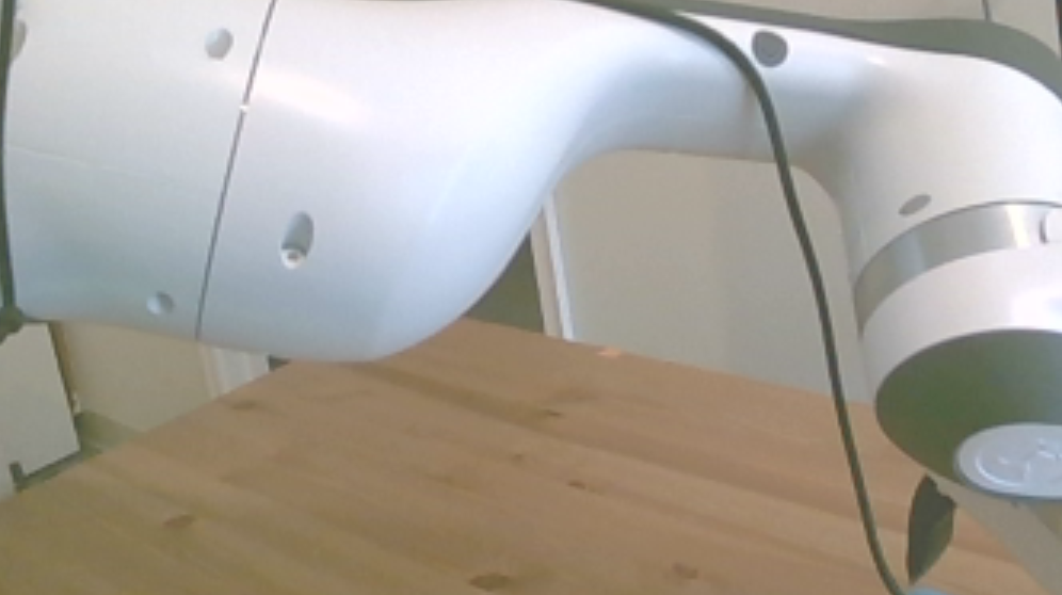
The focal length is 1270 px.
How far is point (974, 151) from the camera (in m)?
0.43
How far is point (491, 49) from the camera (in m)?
0.37
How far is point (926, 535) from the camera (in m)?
0.63
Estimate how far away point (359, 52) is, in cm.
34.1
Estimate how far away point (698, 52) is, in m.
0.44
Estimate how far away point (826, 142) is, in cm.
47.9
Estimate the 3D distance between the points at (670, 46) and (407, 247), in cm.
13.9
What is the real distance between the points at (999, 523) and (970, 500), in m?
0.02
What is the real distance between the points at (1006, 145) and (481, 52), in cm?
18.7
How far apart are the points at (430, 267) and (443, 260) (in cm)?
0.4
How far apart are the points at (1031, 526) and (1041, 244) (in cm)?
20.8
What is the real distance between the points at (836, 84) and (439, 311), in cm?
18.4
